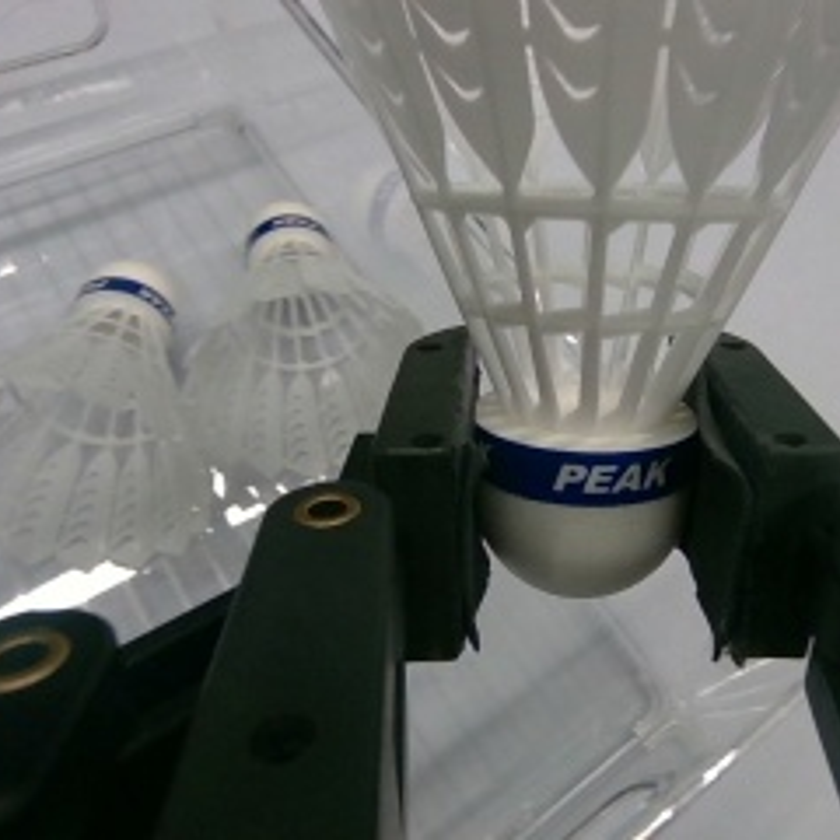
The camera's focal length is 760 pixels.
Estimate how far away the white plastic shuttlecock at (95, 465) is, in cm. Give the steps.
Real size ≈ 6.7 cm
Endpoints: (15, 355), (160, 552)
Size in the image = sqrt((160 - 15)^2 + (552 - 355)^2) = 245 px
Distance = focal length * real size / size in the image = 760 * 6.7 / 245 = 20.8 cm
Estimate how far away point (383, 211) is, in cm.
26.7
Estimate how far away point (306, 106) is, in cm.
28.4
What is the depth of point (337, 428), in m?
0.220
